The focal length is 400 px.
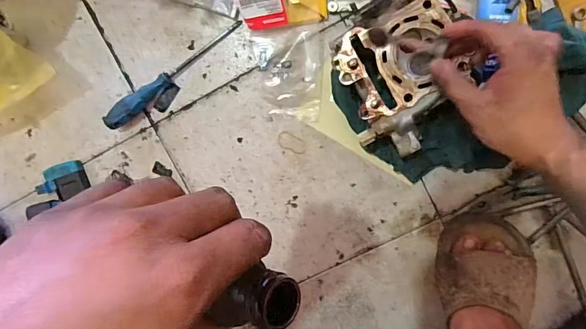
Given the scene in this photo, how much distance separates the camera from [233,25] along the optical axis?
53.6 centimetres

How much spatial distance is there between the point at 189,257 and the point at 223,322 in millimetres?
77

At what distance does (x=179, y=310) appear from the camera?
127mm

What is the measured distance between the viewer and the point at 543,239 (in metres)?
0.55

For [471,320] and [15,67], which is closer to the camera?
[471,320]

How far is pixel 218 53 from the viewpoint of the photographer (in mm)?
545

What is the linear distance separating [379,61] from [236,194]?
0.855 ft

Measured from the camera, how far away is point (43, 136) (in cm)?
58.7

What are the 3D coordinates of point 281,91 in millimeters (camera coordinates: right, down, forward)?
(-15, -96, 530)

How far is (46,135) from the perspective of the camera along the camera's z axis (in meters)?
0.59

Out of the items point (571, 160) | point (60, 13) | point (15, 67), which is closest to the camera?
point (571, 160)

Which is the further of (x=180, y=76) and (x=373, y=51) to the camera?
(x=180, y=76)

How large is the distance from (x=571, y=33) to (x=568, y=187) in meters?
0.19

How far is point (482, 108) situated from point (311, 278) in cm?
33.2

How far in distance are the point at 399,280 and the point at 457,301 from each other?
4.02 inches

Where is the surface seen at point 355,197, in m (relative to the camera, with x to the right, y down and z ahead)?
(0.088, 0.046, 0.560)

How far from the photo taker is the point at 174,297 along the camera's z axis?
12.6cm

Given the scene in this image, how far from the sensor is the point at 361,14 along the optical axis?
439 mm

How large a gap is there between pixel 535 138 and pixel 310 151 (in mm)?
283

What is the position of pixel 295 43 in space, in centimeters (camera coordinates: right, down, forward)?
(0.3, -15.5, 51.6)

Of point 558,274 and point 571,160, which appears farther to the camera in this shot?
point 558,274

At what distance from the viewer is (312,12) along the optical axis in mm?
501

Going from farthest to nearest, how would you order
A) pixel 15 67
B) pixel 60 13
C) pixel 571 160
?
1. pixel 60 13
2. pixel 15 67
3. pixel 571 160
